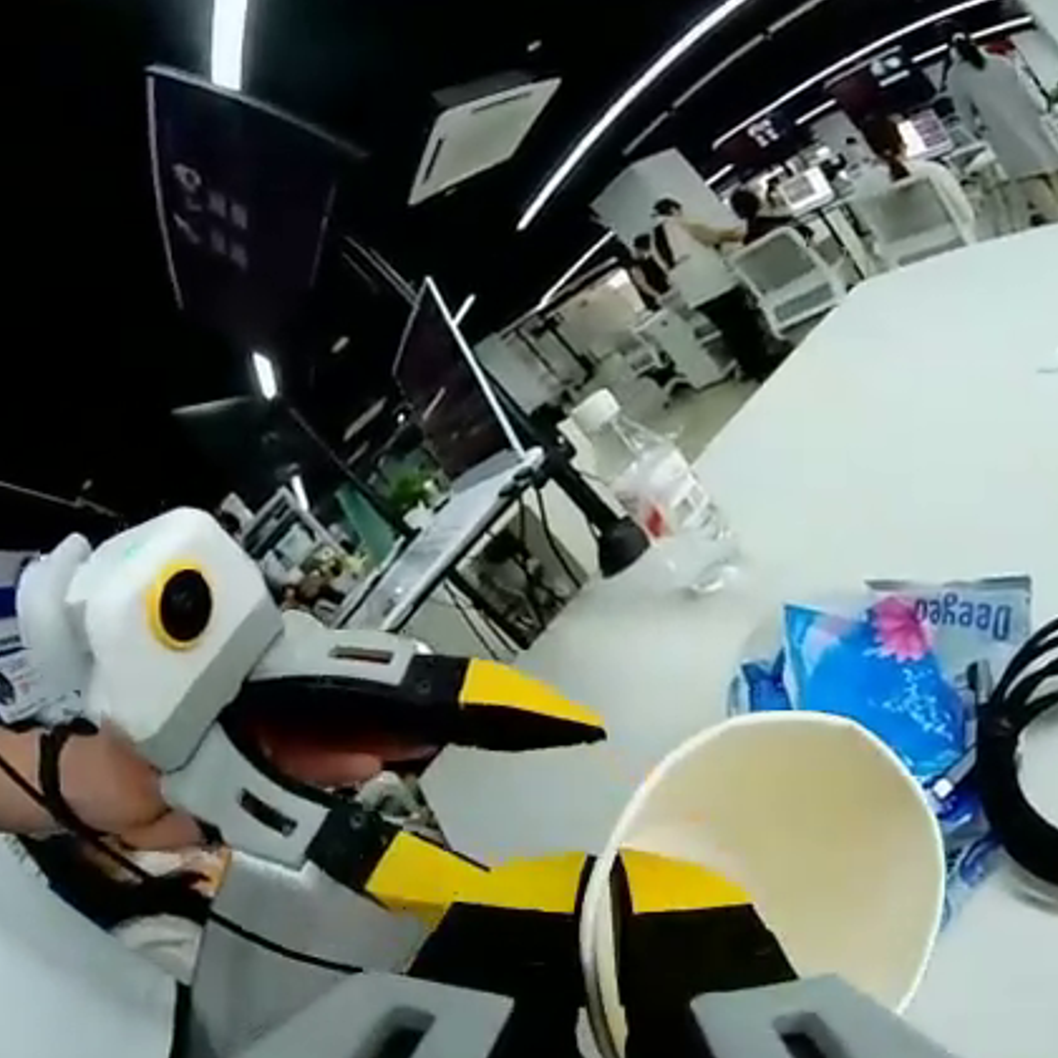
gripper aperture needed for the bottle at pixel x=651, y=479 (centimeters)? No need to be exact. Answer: 6 centimeters
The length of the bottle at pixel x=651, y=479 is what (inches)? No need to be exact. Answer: 7 inches
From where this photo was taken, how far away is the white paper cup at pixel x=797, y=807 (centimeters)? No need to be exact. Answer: 11 centimeters
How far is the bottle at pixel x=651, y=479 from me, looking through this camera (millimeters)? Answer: 370 millimeters
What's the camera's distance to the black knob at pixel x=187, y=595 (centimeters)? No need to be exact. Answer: 13 centimeters
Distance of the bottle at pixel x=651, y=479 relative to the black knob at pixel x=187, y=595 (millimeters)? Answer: 305 millimeters
